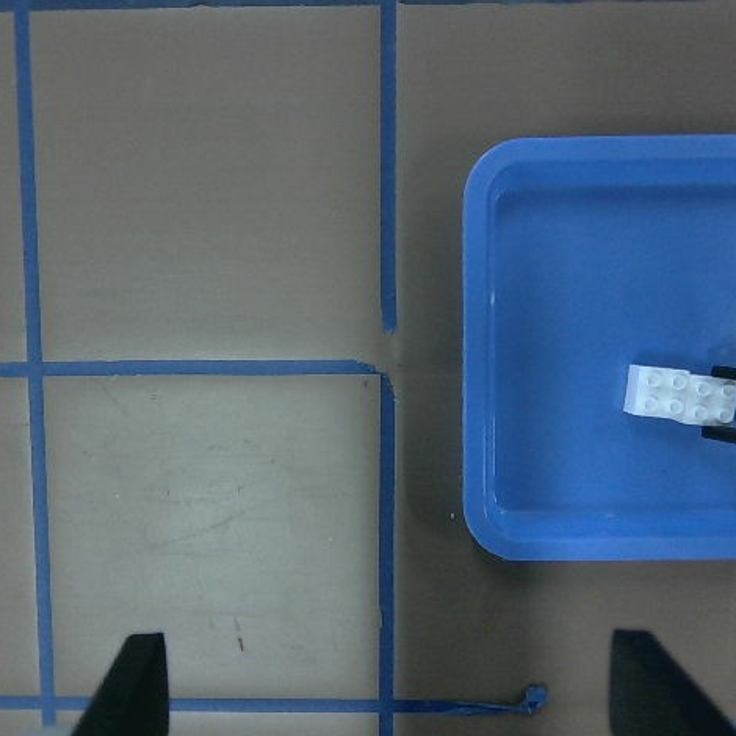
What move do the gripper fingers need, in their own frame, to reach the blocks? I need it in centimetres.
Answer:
Travel 20.9 cm right, 1.1 cm up and 31.2 cm forward.
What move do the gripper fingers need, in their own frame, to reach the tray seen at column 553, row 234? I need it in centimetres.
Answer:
Travel 12.8 cm right, 11.6 cm up and 33.5 cm forward.
